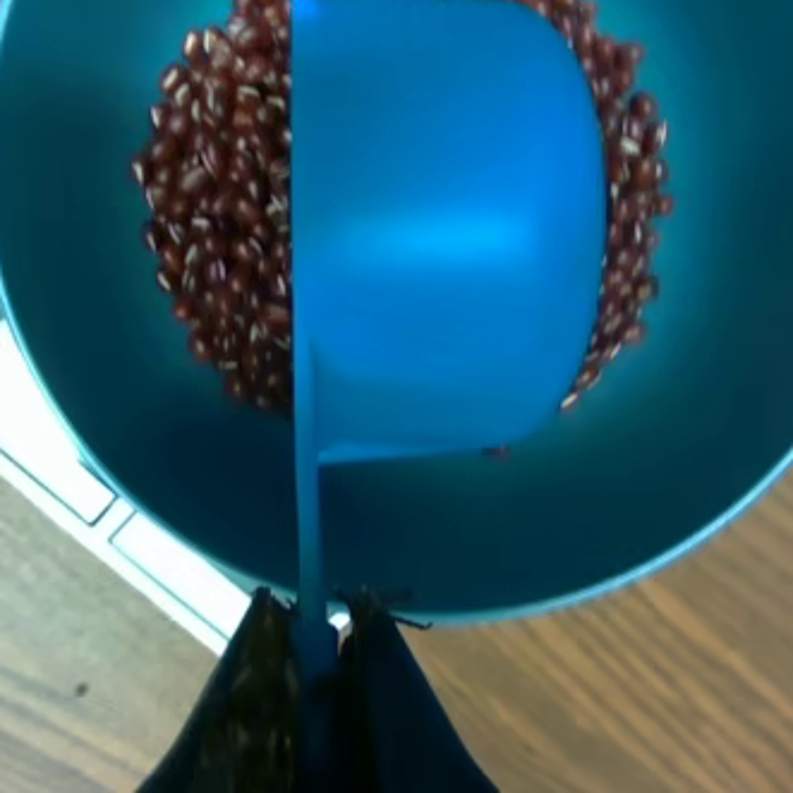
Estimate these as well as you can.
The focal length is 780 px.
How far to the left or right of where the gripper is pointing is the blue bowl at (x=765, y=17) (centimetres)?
Right 8.4cm

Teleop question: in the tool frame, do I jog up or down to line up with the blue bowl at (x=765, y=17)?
Up

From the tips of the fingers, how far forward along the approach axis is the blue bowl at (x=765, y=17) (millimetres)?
96mm

